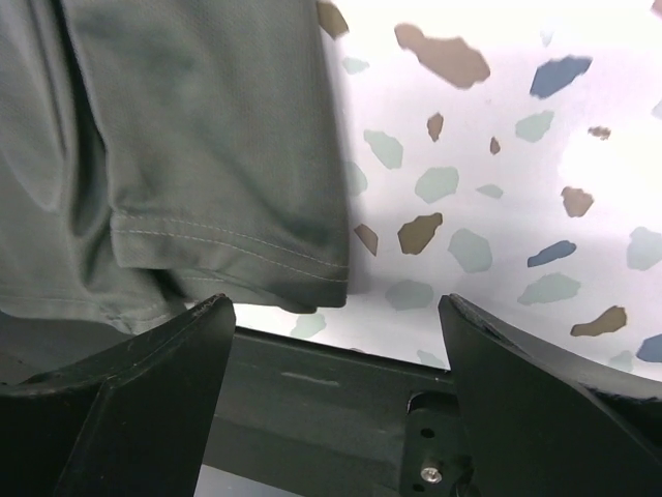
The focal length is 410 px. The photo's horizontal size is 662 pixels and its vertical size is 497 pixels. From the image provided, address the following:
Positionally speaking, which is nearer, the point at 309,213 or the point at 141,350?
the point at 141,350

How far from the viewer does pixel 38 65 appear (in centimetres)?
15.6

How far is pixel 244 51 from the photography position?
0.138m

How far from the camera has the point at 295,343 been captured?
0.637 ft

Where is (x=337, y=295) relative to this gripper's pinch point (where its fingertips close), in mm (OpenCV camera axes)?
(1, -2, 15)

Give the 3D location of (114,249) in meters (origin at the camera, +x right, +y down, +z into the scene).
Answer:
(-0.094, -0.002, 0.168)

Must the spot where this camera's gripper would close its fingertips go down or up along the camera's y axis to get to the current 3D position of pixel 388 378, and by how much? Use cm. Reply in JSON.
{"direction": "down", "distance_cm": 3.8}

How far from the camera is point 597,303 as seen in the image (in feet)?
0.469

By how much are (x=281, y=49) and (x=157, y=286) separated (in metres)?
0.113

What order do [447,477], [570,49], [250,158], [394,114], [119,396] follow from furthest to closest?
[447,477], [250,158], [394,114], [570,49], [119,396]

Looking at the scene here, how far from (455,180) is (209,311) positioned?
0.299 ft

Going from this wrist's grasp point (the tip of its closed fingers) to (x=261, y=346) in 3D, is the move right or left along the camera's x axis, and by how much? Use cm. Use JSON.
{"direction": "left", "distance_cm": 3.7}

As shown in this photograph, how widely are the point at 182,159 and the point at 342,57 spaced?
7.7 cm

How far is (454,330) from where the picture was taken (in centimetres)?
13.7

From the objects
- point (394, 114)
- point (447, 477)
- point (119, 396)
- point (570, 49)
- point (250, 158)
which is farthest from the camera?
point (447, 477)

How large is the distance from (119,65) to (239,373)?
0.148 meters

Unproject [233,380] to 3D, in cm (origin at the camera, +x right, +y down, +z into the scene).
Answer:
(-5.6, 6.6, 21.5)

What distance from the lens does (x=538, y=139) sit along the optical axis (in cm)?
12.5

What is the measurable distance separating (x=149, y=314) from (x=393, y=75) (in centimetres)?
14.2

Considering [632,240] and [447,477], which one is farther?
[447,477]

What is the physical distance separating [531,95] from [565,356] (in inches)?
3.02

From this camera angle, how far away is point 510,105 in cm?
12.3

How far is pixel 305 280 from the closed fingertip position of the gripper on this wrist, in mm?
21

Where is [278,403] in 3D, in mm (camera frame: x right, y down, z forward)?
(-32, 77, 212)

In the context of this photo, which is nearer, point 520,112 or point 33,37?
point 520,112

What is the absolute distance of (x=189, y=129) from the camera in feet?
0.519

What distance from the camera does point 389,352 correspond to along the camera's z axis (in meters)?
0.181
